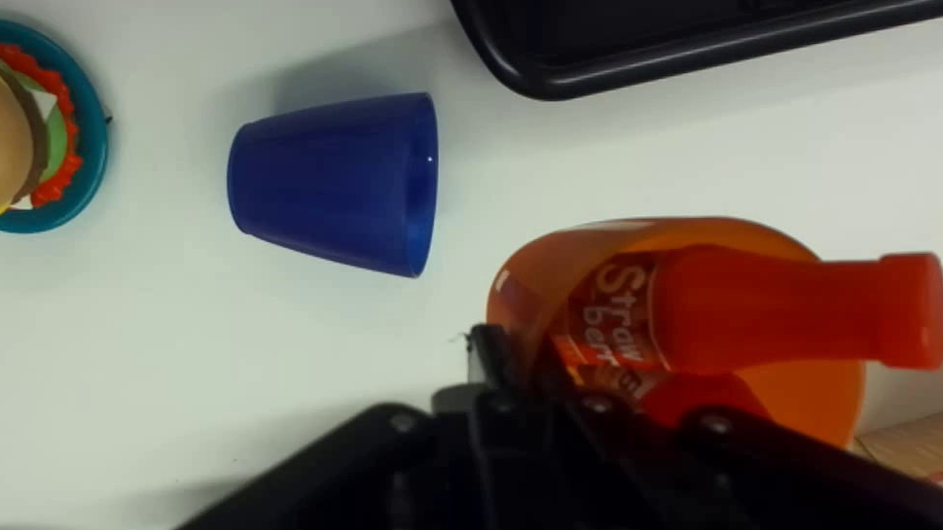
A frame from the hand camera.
What is the longest measurement of the blue cup? Approx. 3.8 in
Would you say the blue cup is wider than 2 in? (Y/N) Y
Compute the norm of the vector from the blue cup located at (334, 161) to the black tray located at (598, 11). Approx. 5.3 in
